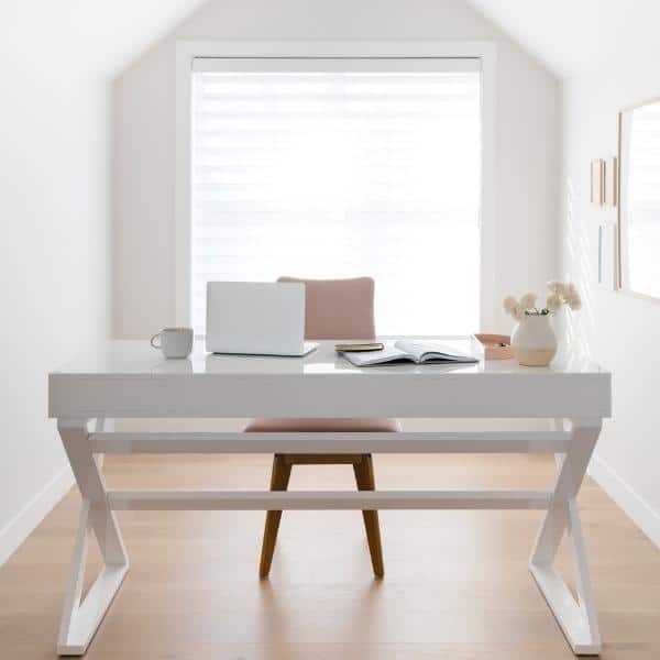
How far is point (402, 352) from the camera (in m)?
2.730
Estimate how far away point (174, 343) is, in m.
2.818
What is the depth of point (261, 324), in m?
2.807
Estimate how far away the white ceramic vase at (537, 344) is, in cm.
267.2
